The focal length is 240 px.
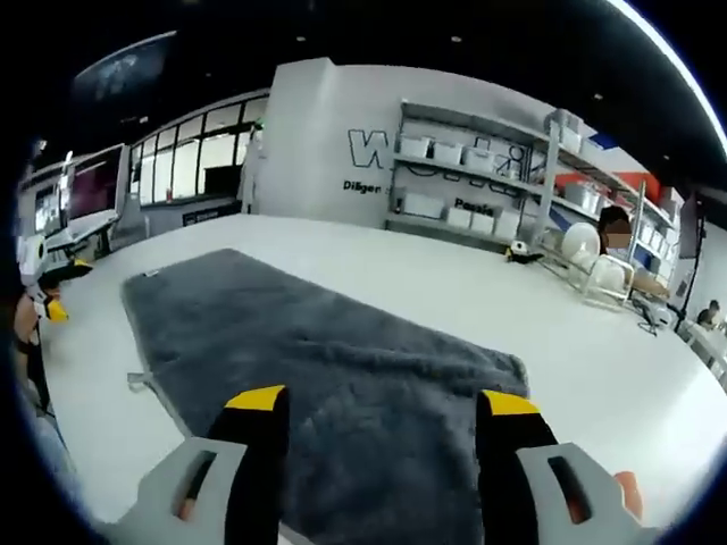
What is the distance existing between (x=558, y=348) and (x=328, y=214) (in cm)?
274.5

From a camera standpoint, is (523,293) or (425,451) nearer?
(425,451)

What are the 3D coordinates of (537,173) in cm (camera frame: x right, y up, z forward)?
(187.1, 129.3, 213.7)

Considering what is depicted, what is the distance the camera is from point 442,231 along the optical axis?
8.343 ft

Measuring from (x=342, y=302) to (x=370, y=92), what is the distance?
2846 mm

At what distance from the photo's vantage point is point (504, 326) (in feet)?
1.314

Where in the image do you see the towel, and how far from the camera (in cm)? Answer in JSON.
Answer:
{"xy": [329, 375], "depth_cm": 23.9}

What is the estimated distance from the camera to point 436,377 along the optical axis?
0.251m

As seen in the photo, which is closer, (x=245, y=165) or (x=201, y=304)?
(x=201, y=304)

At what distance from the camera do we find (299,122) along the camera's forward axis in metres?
2.207

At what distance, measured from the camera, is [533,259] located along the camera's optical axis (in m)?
0.871

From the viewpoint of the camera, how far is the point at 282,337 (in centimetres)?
28.1

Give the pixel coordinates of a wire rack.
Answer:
(596, 267)

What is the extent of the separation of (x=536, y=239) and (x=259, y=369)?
2.359 m

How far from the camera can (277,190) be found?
253.5 cm

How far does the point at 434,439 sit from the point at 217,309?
341 millimetres

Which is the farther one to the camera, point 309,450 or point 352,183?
point 352,183

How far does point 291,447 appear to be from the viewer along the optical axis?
0.151 meters

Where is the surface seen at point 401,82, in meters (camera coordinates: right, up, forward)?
(0.273, 2.334, 2.048)
